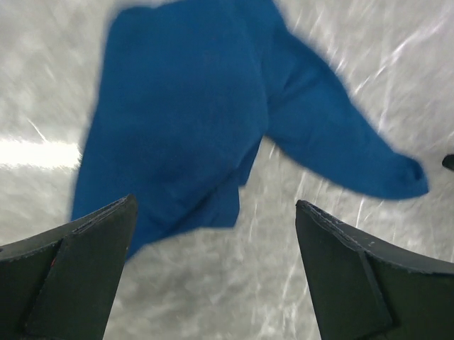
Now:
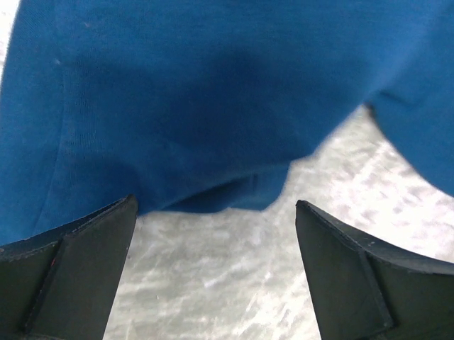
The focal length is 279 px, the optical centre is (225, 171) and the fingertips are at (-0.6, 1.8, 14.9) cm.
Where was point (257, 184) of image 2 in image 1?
[223, 207]
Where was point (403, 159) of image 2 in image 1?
[324, 178]
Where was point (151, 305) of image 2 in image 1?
[174, 326]
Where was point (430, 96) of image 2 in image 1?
[311, 135]
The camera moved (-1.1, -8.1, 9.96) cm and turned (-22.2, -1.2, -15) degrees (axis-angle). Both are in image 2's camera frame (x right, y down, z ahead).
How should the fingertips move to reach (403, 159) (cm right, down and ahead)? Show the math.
In image 1: (324, 178)
Lens distortion: small
Without the rotation = (324, 178) rotated by (22.2, 1.2, 15) degrees = (345, 95)
Shift in y = 95 − 159 = -64 px
Pixels from centre = 95 − 171 = -76 px
Depth = (focal length × move down − pixels from centre × move ahead) ÷ shift = (279 × (-8.1) − (-76) × 9.96) ÷ (-64) = (-2259.9 − (-756.96)) ÷ (-64) = -1502.94 ÷ (-64) = 23.5 cm
Right of the camera ≈ 15.2 cm
Down from the camera ≈ -1.0 cm
Offset = (right, down, depth) − fingertips = (15.2, -1.0, 23.5) − (-0.6, 1.8, 14.9) = (15.8, -2.8, 8.6) cm
Would closing now pinch that exact spot? no
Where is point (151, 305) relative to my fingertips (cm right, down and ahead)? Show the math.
In image 1: (174, 326)
Lens distortion: small
Without the rotation = (174, 326) rotated by (22.2, 1.2, 15) degrees = (165, 190)
Shift in y = 190 − 305 = -115 px
Pixels from centre = 190 − 171 = 19 px
Depth = (focal length × move down − pixels from centre × move ahead) ÷ shift = (279 × (-8.1) − 19 × 9.96) ÷ (-115) = (-2259.9 − 189.24) ÷ (-115) = -2449.14 ÷ (-115) = 21.3 cm
Right of the camera ≈ -5.8 cm
Down from the camera ≈ 10.4 cm
Offset = (right, down, depth) − fingertips = (-5.8, 10.4, 21.3) − (-0.6, 1.8, 14.9) = (-5.2, 8.6, 6.4) cm
Would closing now pinch that exact spot? no
